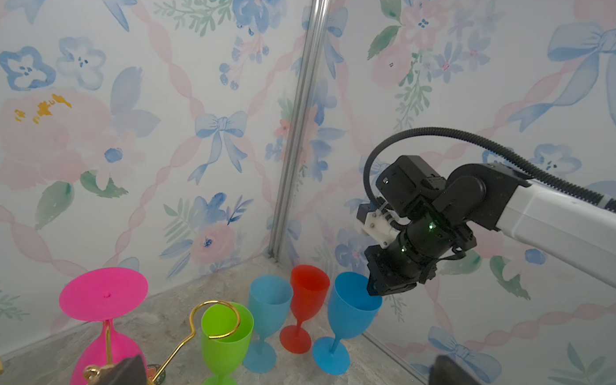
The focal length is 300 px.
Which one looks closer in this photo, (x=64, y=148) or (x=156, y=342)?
(x=64, y=148)

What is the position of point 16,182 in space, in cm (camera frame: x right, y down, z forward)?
(-46.6, -1.5, 44.1)

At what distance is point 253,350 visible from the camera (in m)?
0.616

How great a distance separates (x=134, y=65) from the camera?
1.696ft

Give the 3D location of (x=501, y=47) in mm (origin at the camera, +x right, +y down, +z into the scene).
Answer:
(338, -238, 556)

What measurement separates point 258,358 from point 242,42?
2.108ft

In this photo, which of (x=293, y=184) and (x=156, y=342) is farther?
(x=293, y=184)

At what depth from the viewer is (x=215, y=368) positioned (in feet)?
1.501

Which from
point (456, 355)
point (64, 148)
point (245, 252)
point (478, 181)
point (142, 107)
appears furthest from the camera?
point (245, 252)

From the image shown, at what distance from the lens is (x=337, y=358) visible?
1.938 ft

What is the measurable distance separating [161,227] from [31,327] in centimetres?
28.4

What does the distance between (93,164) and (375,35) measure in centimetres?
64.6

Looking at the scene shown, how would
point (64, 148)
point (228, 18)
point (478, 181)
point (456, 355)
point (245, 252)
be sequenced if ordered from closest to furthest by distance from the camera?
point (478, 181)
point (64, 148)
point (228, 18)
point (456, 355)
point (245, 252)

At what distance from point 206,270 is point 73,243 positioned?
0.345m

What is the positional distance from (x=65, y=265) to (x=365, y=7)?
2.696 ft

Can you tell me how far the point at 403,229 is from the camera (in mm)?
438

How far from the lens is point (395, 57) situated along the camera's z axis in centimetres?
68.3

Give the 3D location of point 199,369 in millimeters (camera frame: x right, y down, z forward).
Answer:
(-212, 321, 553)

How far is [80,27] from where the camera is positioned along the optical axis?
0.444 metres

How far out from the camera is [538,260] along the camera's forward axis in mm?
561

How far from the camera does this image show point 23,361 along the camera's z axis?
1.573 feet

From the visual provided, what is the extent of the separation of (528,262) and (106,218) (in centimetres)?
80.7

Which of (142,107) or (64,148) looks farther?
(142,107)
